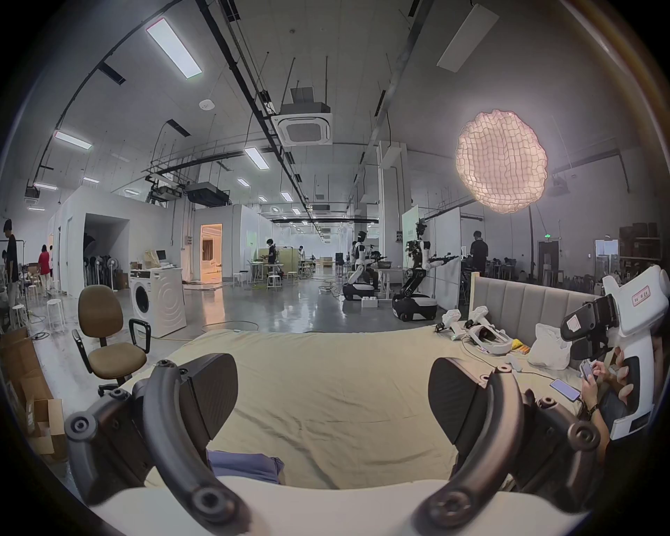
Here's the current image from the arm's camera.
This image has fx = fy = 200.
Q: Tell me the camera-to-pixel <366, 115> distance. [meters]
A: 4.60 m
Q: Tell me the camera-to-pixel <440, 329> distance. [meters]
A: 1.18 m
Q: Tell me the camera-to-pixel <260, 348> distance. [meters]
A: 0.99 m
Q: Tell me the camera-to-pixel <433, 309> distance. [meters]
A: 2.84 m
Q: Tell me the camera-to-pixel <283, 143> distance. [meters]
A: 3.32 m
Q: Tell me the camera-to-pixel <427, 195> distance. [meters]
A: 7.48 m
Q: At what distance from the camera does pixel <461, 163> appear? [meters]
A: 1.33 m
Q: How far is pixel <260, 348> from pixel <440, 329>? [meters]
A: 1.15 m
